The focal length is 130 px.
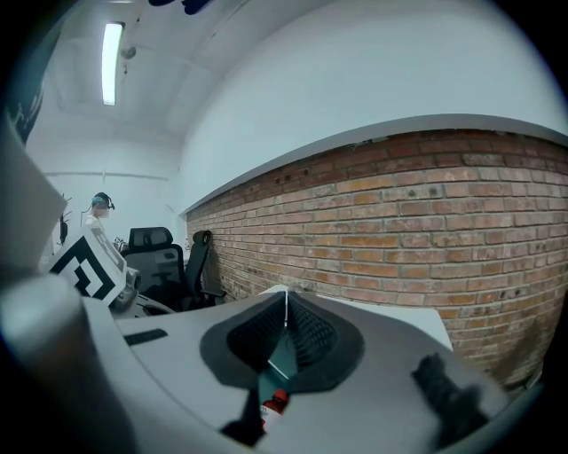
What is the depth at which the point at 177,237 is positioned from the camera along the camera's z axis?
214.8 centimetres

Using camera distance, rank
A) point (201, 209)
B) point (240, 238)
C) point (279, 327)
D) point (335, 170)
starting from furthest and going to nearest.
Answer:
1. point (201, 209)
2. point (240, 238)
3. point (335, 170)
4. point (279, 327)

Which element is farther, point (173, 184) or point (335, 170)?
point (173, 184)

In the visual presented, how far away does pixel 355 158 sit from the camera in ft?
1.66

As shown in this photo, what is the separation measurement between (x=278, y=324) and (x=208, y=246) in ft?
4.64

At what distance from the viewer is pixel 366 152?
47.2 cm

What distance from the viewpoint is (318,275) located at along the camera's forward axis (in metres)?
0.64

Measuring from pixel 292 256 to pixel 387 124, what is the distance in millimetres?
721

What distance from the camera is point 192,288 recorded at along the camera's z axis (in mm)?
1172

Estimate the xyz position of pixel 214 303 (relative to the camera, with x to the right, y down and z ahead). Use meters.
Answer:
(-0.590, 0.642, 0.957)

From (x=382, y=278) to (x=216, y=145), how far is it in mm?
1502

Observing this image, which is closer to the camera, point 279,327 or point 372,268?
point 279,327

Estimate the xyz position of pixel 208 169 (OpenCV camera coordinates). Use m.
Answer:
(-0.744, -0.555, 1.139)

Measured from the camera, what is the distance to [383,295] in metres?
0.45

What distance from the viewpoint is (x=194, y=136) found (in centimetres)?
160.5

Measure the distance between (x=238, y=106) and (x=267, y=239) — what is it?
1.08 meters

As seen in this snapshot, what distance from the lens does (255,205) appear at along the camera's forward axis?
91.6cm

